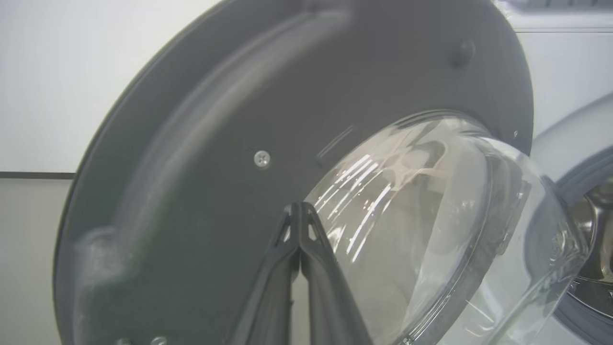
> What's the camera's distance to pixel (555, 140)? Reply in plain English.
Depth: 27.9 cm.
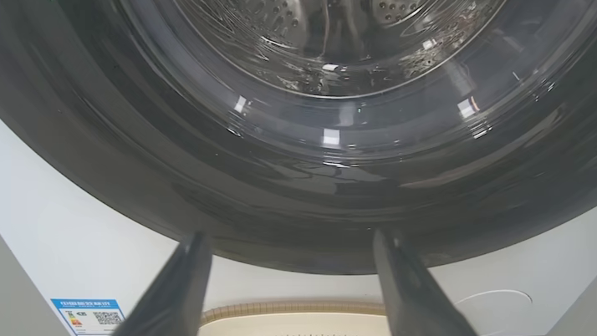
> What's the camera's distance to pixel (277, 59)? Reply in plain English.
Depth: 30.5 cm.
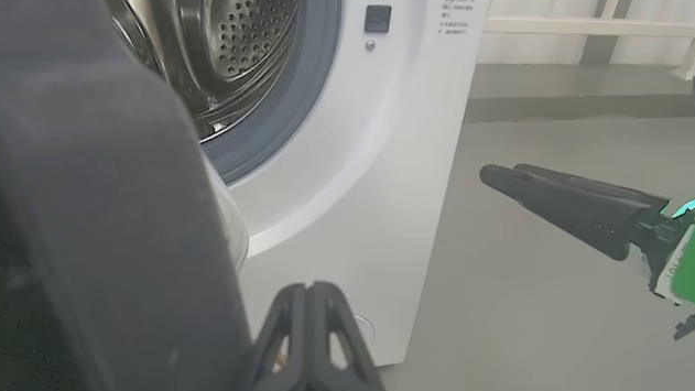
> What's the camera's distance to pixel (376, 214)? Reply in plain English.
Depth: 54.6 cm.
